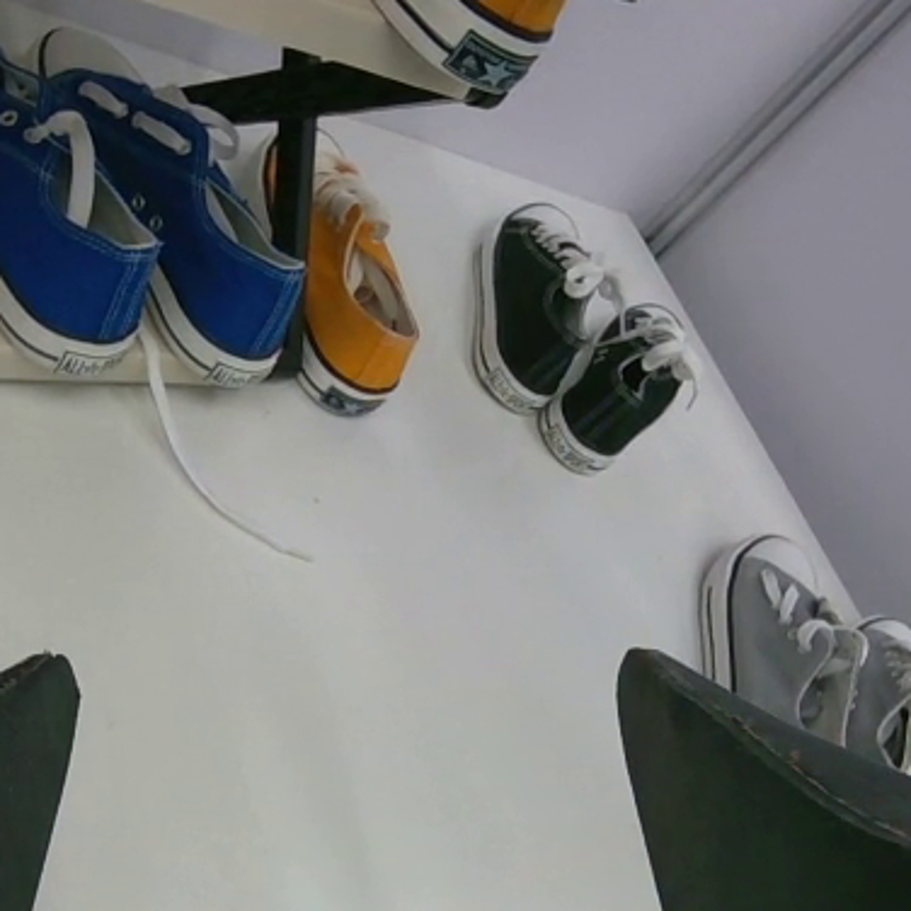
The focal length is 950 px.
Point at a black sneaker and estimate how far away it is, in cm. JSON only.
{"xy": [640, 369], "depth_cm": 71.1}
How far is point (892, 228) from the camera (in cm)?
86.5
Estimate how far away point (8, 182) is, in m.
0.440
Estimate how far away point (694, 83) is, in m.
0.895
